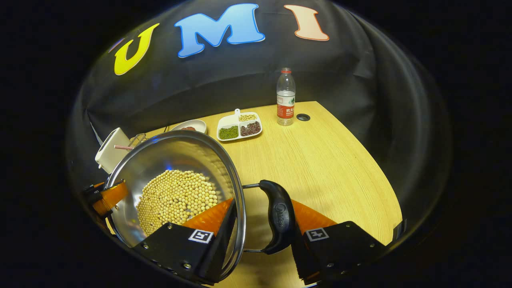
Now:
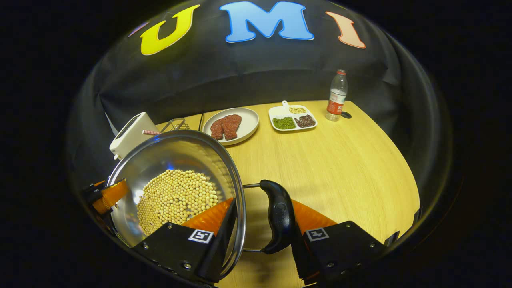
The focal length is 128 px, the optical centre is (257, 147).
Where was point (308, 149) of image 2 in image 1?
[244, 159]
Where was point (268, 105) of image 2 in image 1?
[223, 114]
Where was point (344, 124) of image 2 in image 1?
[298, 128]
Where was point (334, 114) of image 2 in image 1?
[284, 118]
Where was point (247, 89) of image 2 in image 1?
[201, 100]
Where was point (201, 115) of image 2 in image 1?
[166, 128]
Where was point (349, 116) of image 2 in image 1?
[308, 118]
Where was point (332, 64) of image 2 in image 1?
[286, 63]
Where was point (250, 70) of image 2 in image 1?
[201, 82]
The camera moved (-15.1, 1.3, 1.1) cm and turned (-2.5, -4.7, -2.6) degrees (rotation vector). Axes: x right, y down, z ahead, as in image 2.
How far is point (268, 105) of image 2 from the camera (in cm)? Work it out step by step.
Same point in image 1: (223, 114)
Lens distortion: too large to triangulate
Estimated depth ≈ 54.5 cm
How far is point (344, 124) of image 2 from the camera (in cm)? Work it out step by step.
Same point in image 1: (298, 128)
Lens distortion: too large to triangulate
Estimated depth ≈ 40.0 cm
